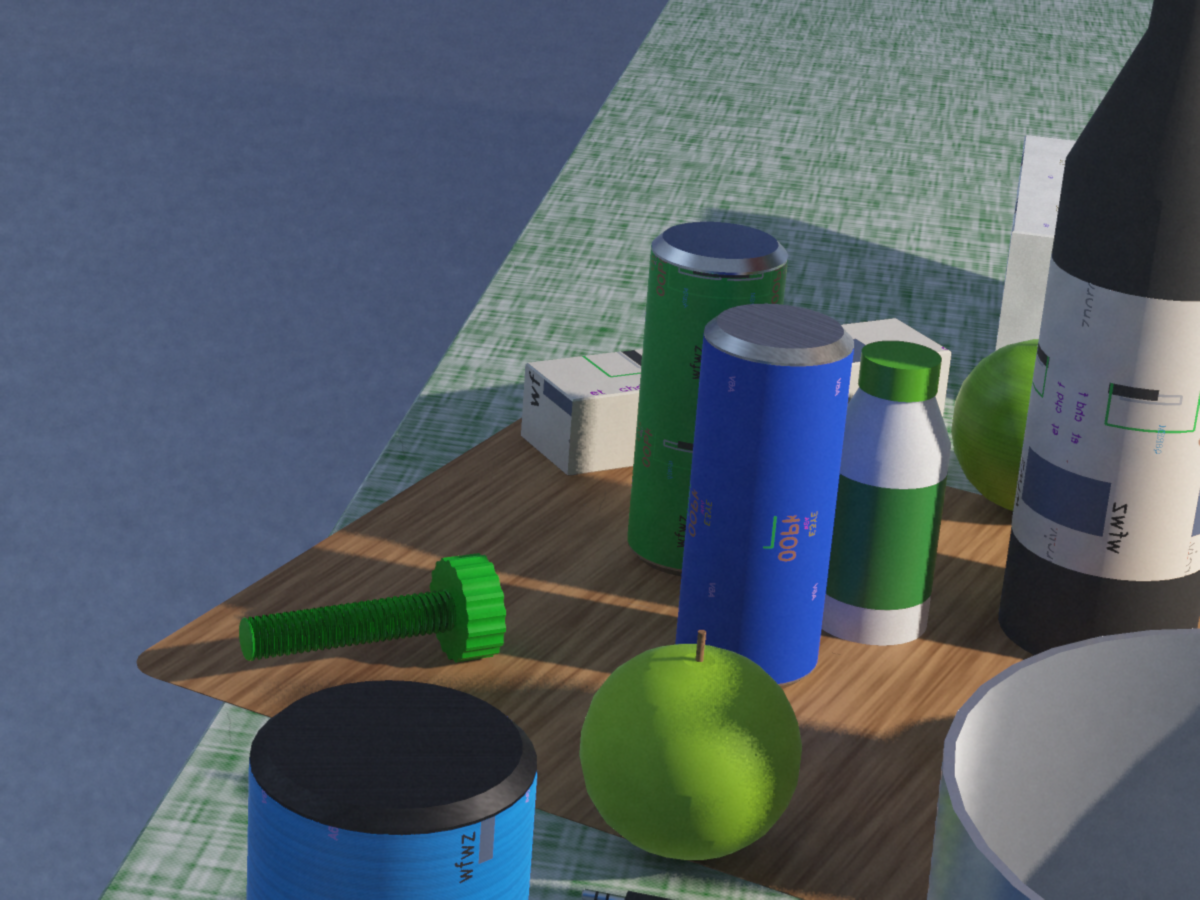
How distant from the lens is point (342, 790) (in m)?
0.622

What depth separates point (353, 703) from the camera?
663 millimetres

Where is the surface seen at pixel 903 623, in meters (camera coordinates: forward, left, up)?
(0.956, -0.115, -0.066)

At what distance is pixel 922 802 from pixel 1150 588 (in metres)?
0.143

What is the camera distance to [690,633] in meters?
0.915

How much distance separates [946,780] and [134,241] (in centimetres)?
281.4

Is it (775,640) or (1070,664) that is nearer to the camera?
(1070,664)

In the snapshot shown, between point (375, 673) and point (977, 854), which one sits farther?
point (375, 673)

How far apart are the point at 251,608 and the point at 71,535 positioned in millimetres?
1602

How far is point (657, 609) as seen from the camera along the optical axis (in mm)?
971

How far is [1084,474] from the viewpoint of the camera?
922 millimetres

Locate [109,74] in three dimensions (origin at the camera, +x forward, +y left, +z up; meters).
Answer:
(4.092, 0.799, 0.612)

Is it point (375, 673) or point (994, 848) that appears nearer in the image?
point (994, 848)

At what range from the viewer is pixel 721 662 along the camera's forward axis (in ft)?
2.606

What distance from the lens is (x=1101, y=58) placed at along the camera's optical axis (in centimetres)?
186.4

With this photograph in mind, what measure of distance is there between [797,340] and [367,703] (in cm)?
26.6

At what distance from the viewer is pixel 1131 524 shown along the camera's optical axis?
0.922m

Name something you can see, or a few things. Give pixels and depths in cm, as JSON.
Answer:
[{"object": "can", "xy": [765, 484], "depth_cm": 87.8}, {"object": "bolt", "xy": [443, 612], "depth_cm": 90.8}]
